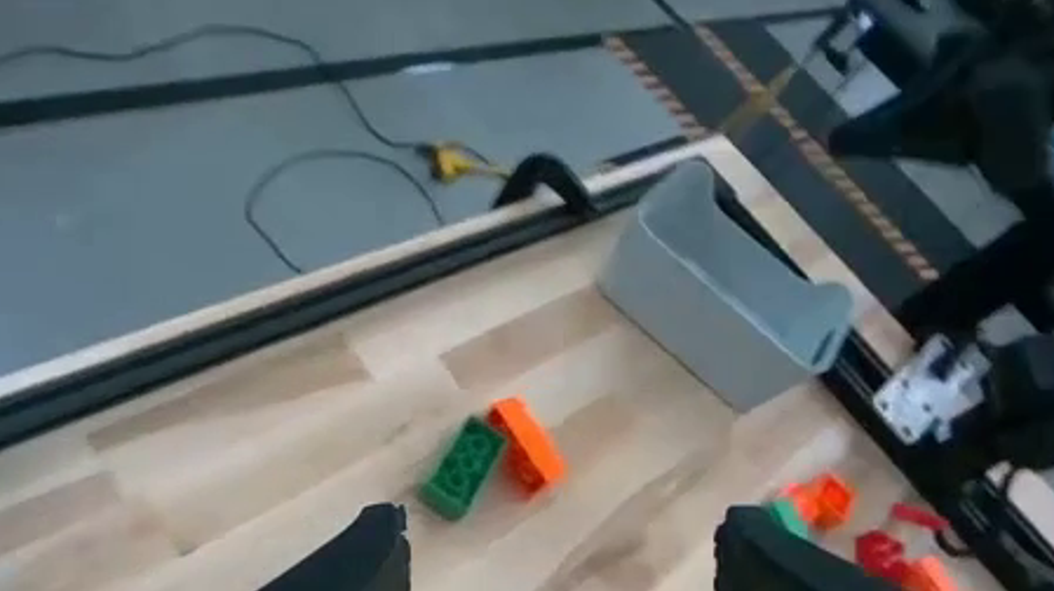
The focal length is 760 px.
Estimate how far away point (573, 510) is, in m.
0.523
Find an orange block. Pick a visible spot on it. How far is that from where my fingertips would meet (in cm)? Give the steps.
Where the fingertips would meet: pixel (565, 539), depth ≈ 11.0 cm
Orange block: pixel (538, 467), depth ≈ 48.9 cm
Ahead = object depth - fingertip depth = 48.9 - 11.0 = 37.9 cm
Right of the fingertips ≈ 1.8 cm
Down from the fingertips ≈ 2.0 cm
Total distance = sqrt(ahead^2 + right^2 + down^2) = sqrt(37.9^2 + 1.8^2 + 2.0^2) = 38.0 cm
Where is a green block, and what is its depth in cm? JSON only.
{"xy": [449, 491], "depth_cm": 46.8}
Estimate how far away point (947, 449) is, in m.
0.666
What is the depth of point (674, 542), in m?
0.543
